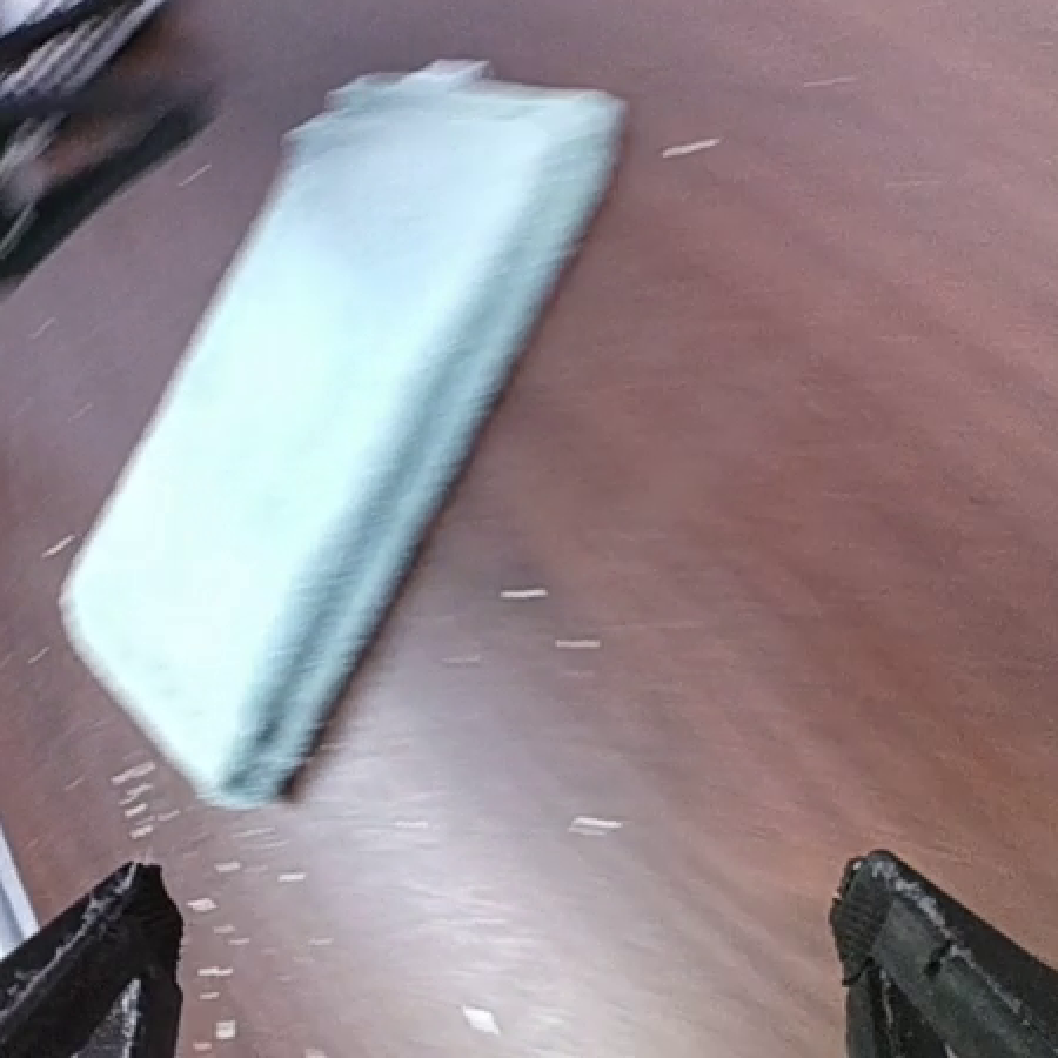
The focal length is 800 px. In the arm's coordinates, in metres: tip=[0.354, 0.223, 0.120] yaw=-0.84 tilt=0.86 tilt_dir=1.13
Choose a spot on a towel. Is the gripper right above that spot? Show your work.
Towel: at (245, 553)
Where the gripper would land: (685, 842)
Gap right in the picture ≈ -0.134 m
Gap up in the picture ≈ 0.089 m
Picture right, in the arm's axes = (cos(yaw), sin(yaw)) = (cos(-0.84), sin(-0.84)) = (0.667, -0.745)
Picture up, in the arm's axes = (-sin(yaw), cos(yaw)) = (0.745, 0.667)
Move = gap right * picture right + gap up * picture up = -0.134 * (0.667, -0.745) + 0.089 * (0.745, 0.667) = (-0.023, 0.159) m
Target = tip + move = (0.354, 0.223) + (-0.023, 0.159) = (0.331, 0.382) m
Length of the move = sqrt((-0.023)^2 + 0.159^2) = 0.161 m
Lined up (within 0.02 m)? 0.161 >= 0.02, so no
